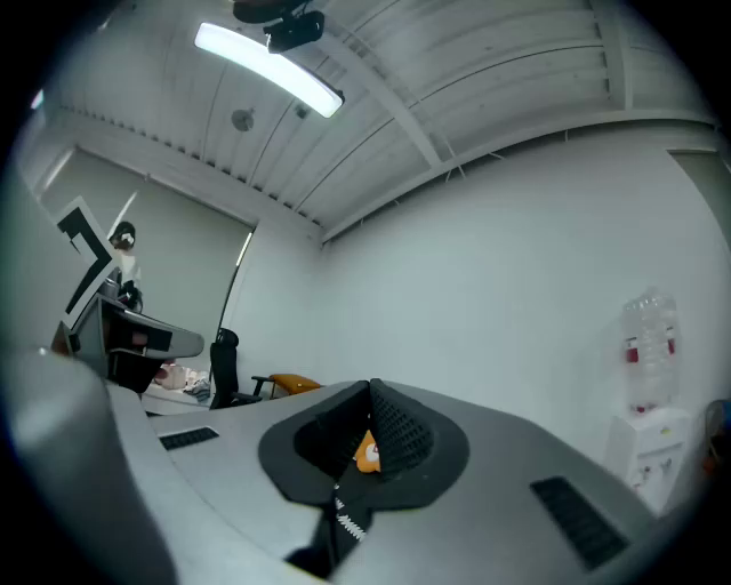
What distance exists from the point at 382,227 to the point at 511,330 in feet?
5.22

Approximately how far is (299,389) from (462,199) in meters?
2.19

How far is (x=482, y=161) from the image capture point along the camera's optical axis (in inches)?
47.32

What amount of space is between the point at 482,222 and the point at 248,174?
2633mm

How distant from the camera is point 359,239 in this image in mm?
2122

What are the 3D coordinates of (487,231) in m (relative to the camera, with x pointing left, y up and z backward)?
(-0.820, 0.457, -1.052)

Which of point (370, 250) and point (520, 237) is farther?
point (370, 250)

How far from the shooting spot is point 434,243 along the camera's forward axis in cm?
133.6

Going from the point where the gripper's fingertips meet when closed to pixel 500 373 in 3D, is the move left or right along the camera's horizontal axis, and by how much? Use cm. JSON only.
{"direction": "right", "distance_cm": 71.0}

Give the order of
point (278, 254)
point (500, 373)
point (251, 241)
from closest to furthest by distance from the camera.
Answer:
1. point (500, 373)
2. point (251, 241)
3. point (278, 254)

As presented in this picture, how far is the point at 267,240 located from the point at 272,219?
12.25 inches

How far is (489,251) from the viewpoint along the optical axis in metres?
1.01

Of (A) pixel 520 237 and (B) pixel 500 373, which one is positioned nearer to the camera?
(B) pixel 500 373

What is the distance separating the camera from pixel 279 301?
6.621 ft

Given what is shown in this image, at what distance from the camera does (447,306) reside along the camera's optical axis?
3.656ft

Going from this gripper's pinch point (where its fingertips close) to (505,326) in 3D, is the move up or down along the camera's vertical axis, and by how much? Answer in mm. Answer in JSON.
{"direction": "down", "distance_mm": 117}

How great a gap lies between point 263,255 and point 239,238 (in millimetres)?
422

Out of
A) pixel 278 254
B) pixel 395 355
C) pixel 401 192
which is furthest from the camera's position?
pixel 278 254

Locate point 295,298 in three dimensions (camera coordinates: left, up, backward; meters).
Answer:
(0.996, -0.038, -2.174)

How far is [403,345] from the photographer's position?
124.9cm

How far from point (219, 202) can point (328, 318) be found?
6.583 feet

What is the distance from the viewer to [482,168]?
3.898 feet

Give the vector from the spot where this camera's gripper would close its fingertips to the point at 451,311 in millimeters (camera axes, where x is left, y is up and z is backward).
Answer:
(-539, -49, -976)

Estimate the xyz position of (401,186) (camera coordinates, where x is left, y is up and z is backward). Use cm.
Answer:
(-30.9, 110.8, -157.8)

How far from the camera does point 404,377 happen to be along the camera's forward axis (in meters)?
1.16

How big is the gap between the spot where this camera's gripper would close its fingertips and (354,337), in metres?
1.56

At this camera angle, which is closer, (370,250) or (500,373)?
(500,373)
